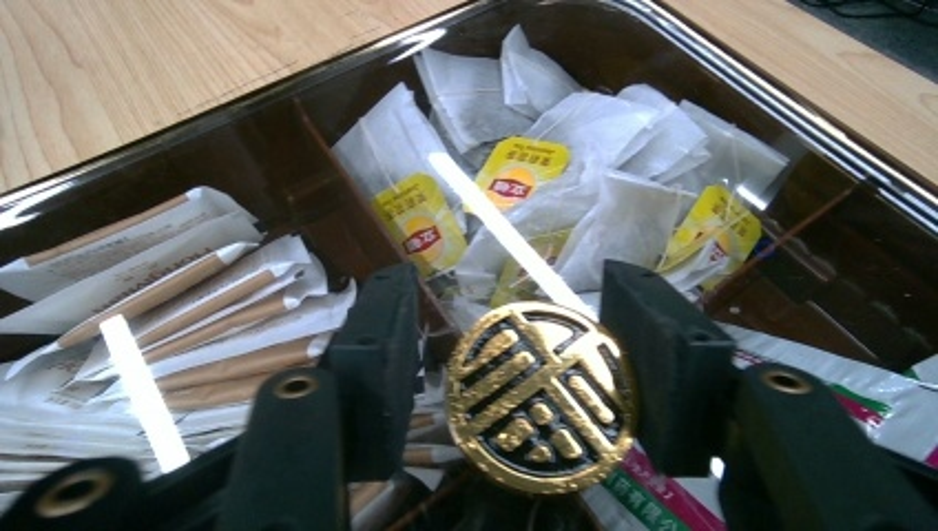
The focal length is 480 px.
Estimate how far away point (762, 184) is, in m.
0.160
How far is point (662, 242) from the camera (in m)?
0.149
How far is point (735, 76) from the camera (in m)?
0.156
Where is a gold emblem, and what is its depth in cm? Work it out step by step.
Location: (543, 397)
Endpoints: (539, 302), (539, 492)
Span in pixels = 492 - 302 = 190 px
Physical span ≈ 2.9 cm
Distance = focal length · physical span / span in pixels = 480 · 2.9 / 190 = 7.3 cm
